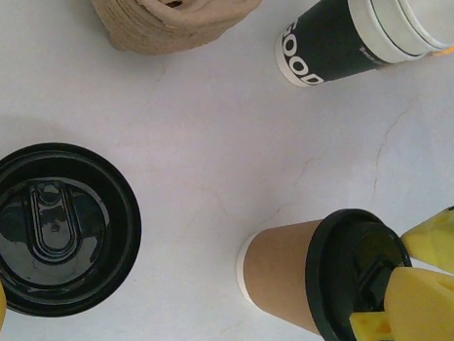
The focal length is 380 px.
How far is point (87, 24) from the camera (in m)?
0.277
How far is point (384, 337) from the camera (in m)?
0.176
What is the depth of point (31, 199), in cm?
21.0
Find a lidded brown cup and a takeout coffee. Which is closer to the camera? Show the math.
Lidded brown cup: pixel (294, 277), depth ≈ 23.9 cm
Takeout coffee: pixel (372, 16), depth ≈ 27.2 cm
Compare the depths: 23.9 < 27.2
Closer: lidded brown cup
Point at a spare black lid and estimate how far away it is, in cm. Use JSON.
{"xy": [52, 227], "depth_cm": 21.3}
